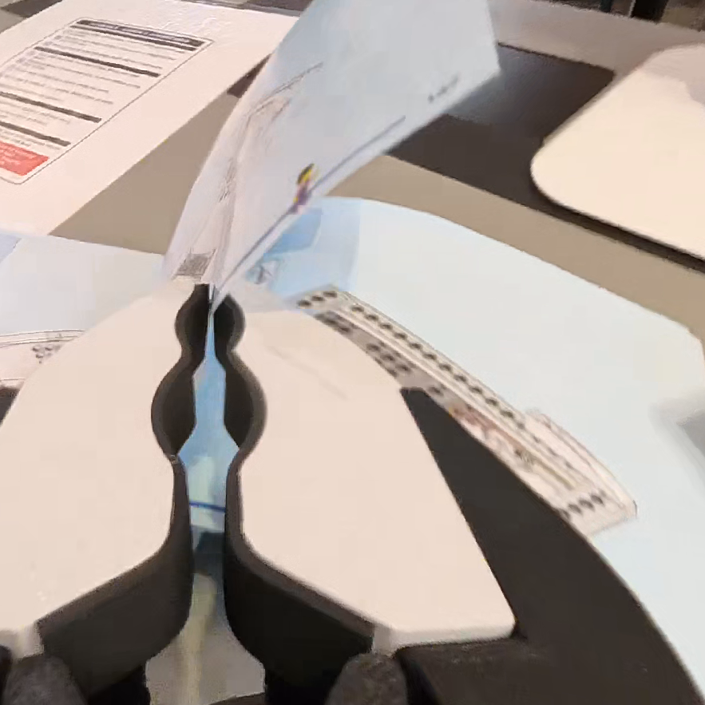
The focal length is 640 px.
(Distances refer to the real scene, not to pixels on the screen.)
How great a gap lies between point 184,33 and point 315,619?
0.446 m

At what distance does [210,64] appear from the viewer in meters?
0.391

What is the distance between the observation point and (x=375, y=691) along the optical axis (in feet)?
0.201

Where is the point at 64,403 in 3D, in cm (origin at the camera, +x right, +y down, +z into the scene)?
(-4.2, 0.7, 8.6)

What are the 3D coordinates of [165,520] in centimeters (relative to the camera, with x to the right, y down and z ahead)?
(-2.3, 2.0, 7.3)

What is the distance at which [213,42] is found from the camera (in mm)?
412

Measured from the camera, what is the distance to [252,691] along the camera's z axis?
16.5 cm

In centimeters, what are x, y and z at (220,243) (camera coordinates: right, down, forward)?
(-2.9, -2.3, 12.9)

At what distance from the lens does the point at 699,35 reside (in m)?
0.398

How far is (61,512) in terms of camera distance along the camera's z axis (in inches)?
2.80

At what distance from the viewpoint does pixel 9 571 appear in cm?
6.4

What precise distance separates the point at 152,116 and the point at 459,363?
0.259 metres

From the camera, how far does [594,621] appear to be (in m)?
0.073

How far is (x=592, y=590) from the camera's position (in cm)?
7.6
